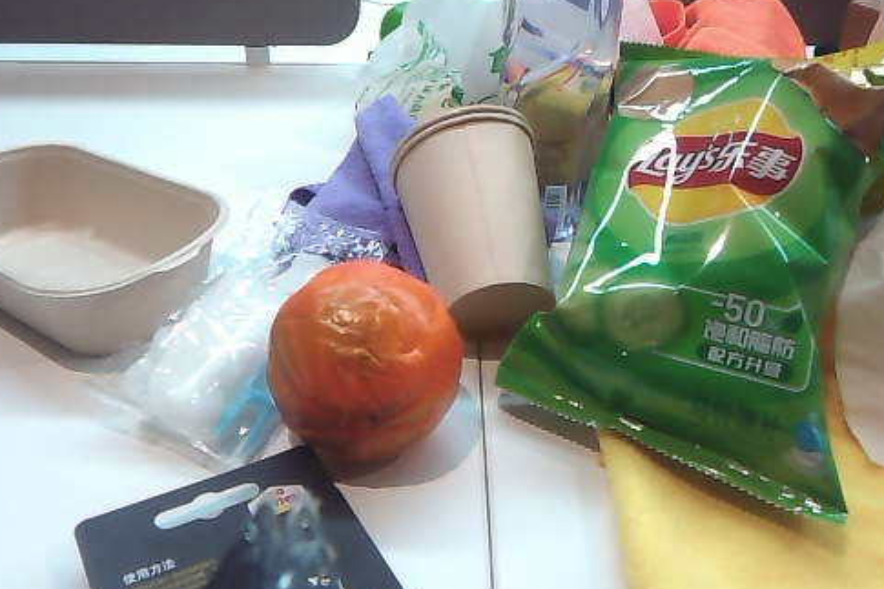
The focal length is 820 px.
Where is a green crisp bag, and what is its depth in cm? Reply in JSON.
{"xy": [708, 290], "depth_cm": 30.2}
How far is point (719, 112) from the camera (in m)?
0.34
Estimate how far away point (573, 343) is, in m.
0.33
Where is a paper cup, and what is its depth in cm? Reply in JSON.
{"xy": [471, 217], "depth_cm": 38.4}
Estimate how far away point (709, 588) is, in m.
0.27
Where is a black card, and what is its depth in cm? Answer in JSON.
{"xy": [161, 573], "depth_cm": 27.0}
